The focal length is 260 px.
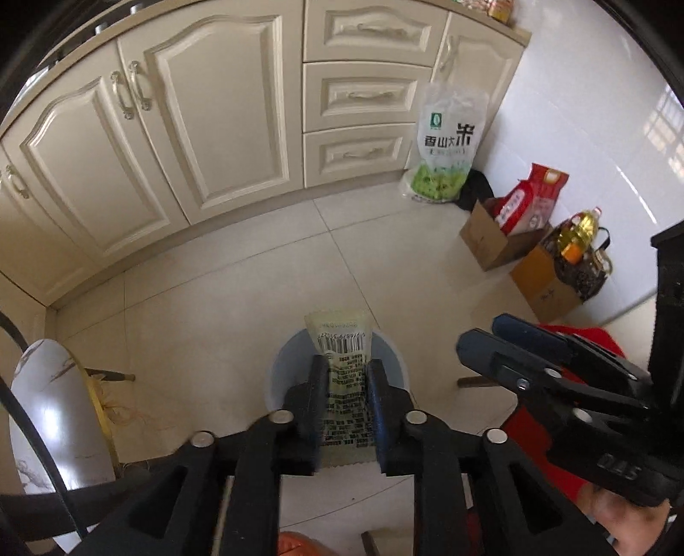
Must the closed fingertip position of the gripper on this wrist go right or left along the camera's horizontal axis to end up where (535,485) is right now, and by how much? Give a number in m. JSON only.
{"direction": "right", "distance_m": 0.050}

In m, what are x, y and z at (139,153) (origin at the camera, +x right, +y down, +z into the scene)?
(-0.448, -0.323, 0.404)

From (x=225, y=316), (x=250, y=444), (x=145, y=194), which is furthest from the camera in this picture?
(x=225, y=316)

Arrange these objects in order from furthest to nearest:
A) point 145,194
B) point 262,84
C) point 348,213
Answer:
point 348,213 > point 145,194 > point 262,84

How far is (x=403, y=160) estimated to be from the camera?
82.1 cm

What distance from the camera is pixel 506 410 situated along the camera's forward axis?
695 millimetres

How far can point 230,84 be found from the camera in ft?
1.26

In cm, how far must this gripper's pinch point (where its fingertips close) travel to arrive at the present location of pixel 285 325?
64.5

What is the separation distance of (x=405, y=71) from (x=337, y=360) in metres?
0.73

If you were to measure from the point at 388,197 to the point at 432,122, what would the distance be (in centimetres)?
37.1

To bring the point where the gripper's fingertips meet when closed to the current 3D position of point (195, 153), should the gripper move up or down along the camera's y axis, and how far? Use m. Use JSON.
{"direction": "up", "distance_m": 0.375}

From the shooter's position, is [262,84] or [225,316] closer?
[262,84]

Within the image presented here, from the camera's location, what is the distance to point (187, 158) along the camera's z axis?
1.616ft

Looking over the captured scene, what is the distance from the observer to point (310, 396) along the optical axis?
0.09m

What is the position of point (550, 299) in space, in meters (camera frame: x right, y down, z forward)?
(0.772, -0.004, 0.785)

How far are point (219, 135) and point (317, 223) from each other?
0.47 meters

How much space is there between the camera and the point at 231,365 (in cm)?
69.4

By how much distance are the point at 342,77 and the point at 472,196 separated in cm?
77.7

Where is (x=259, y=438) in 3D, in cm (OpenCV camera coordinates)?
(-2.3, 3.9, 6.7)

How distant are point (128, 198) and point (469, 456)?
2.510 ft

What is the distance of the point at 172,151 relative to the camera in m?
0.45

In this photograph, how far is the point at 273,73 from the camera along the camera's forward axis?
402mm

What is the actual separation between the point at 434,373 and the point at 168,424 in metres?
0.79

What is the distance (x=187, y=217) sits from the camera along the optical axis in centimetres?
65.0

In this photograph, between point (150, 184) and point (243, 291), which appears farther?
point (243, 291)

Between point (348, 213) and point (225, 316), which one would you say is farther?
point (348, 213)

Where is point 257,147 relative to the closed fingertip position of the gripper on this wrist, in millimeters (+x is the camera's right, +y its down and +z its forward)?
(-209, -411, 437)
